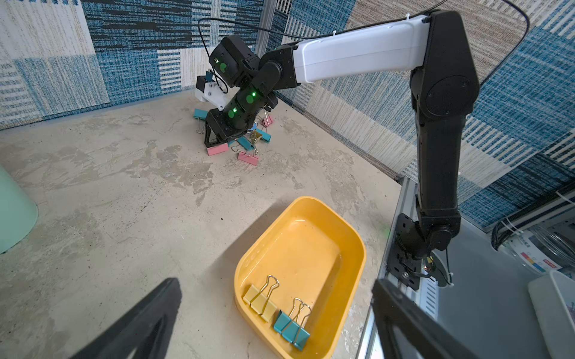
Question: Forward gap along the approach axis between gripper tips and the teal clip at (286, 325)? No need to be exact. Tell me briefly.
Answer: 0.11 m forward.

Question: which direction should the robot hand go, and how much, to face the teal clip at (286, 325) straight on
No need to be exact. Tell me briefly.
Answer: About 0.01 m to the right and 0.24 m down.

